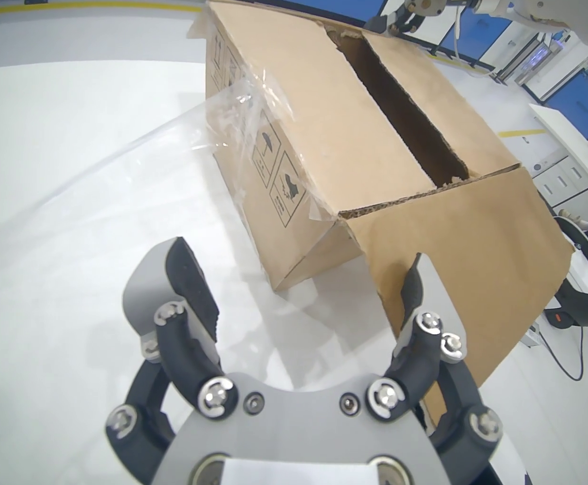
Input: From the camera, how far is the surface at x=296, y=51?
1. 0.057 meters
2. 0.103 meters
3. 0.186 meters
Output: 3. 0.186 meters
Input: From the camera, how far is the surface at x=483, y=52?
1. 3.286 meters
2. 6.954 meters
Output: 1. 3.286 meters
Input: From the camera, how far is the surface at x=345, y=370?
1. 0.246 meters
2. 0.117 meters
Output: 1. 0.246 meters
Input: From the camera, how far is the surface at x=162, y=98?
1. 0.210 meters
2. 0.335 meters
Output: 2. 0.335 meters
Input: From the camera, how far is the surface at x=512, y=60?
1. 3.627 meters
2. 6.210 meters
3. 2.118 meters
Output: 1. 3.627 meters
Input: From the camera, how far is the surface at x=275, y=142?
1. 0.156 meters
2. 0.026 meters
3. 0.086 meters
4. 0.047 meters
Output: 1. 0.156 meters
